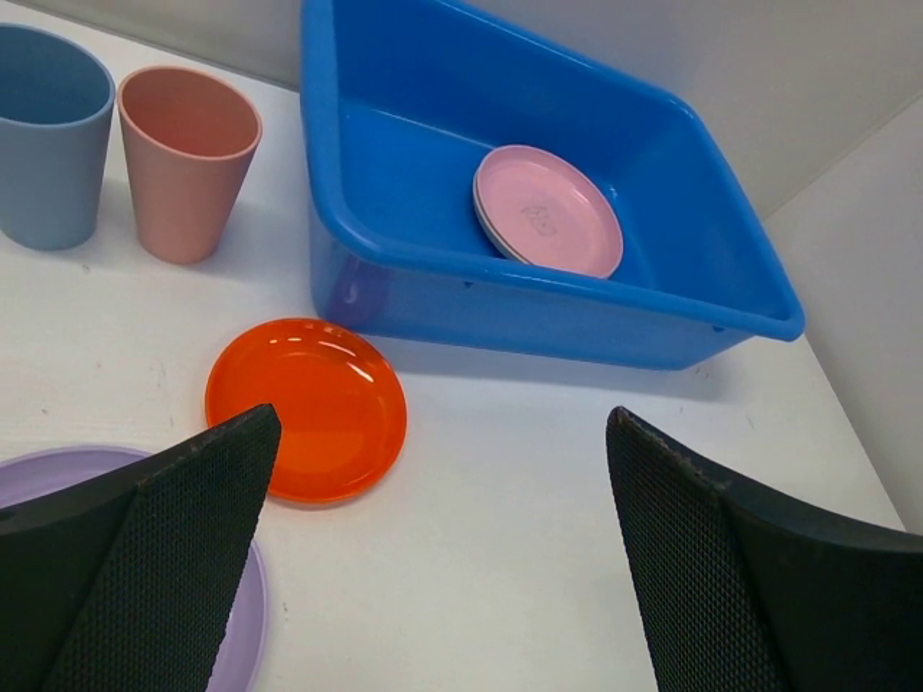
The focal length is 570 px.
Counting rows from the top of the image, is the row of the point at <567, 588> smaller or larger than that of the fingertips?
larger
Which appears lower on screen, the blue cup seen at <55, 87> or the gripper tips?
the gripper tips
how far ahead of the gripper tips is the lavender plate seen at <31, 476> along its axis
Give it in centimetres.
approximately 6.8 cm
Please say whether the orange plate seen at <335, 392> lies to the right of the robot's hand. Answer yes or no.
no
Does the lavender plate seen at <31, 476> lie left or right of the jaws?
left
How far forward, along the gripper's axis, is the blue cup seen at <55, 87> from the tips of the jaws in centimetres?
approximately 27.9 cm
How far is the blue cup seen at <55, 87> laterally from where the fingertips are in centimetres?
26.0 cm to the left
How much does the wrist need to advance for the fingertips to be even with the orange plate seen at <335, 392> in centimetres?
approximately 17.7 cm
